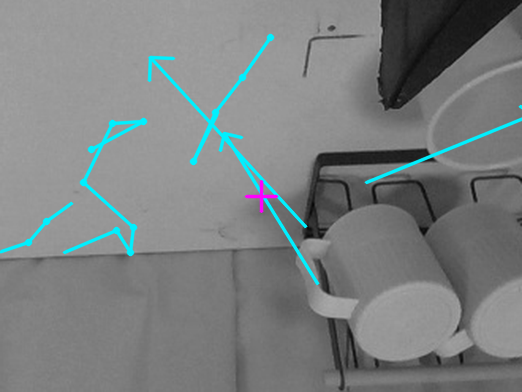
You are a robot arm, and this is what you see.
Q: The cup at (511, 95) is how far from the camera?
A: about 0.439 m
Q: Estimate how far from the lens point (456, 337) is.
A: about 0.466 m
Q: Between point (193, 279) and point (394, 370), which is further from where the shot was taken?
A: point (193, 279)
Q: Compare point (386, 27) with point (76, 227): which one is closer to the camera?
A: point (386, 27)
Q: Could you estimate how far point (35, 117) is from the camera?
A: about 0.477 m
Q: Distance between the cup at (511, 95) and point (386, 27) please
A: about 0.370 m
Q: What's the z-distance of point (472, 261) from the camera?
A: about 0.460 m
